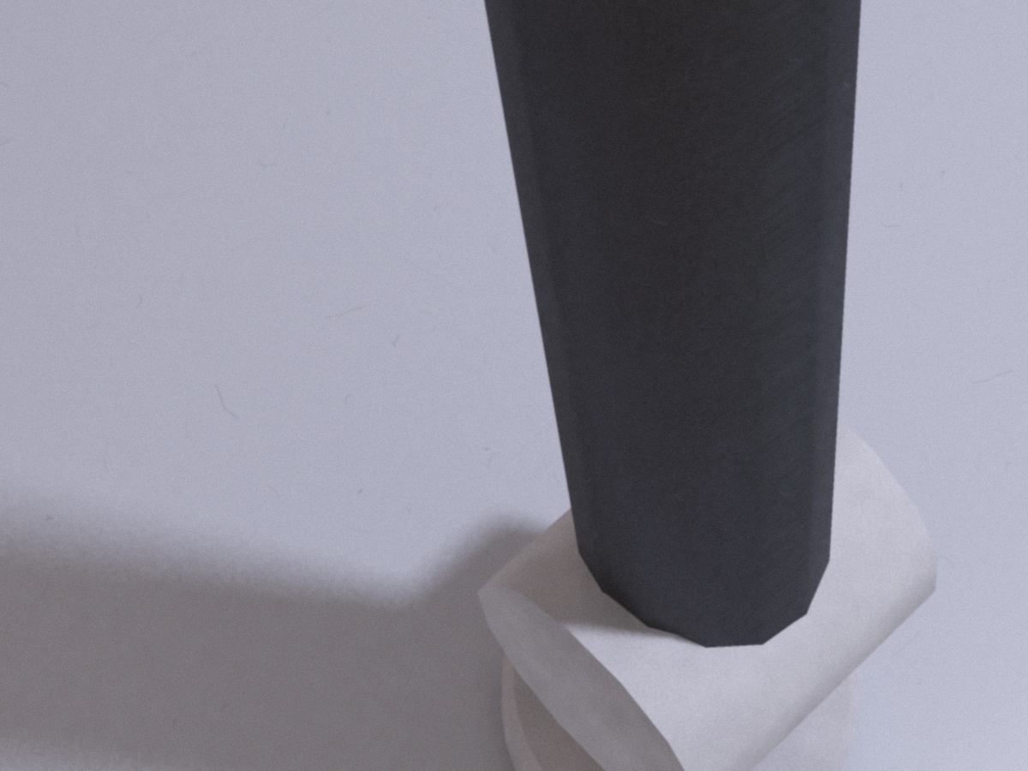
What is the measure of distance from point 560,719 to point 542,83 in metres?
0.304

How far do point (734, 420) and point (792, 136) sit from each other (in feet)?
0.307

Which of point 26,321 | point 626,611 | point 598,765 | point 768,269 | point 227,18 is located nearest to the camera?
point 768,269

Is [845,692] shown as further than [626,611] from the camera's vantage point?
Yes

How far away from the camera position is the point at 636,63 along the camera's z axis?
0.352 metres

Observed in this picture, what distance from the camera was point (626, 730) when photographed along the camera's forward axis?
1.880 ft

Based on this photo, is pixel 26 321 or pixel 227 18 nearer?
pixel 26 321

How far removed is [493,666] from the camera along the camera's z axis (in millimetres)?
721

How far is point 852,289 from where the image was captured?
789mm

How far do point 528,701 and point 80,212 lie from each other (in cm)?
27.9

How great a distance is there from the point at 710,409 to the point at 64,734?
1.153ft

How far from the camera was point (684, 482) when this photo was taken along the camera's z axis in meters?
0.476

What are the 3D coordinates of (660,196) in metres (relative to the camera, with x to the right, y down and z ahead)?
(0.028, -0.036, 0.383)

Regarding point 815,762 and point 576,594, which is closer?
point 576,594

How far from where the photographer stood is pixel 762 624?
0.547m

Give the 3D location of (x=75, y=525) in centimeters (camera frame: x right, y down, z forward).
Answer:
(-16.3, 5.2, 74.3)

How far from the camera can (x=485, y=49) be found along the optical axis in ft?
2.744

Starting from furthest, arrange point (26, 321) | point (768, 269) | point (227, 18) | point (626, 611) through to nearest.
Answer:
point (227, 18) > point (26, 321) > point (626, 611) > point (768, 269)

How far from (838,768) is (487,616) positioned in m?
0.144

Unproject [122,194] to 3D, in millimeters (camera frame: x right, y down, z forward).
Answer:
(-158, -77, 804)

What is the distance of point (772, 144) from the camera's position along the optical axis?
376 millimetres

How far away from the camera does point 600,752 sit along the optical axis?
2.020ft

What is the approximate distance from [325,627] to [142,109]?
239 mm
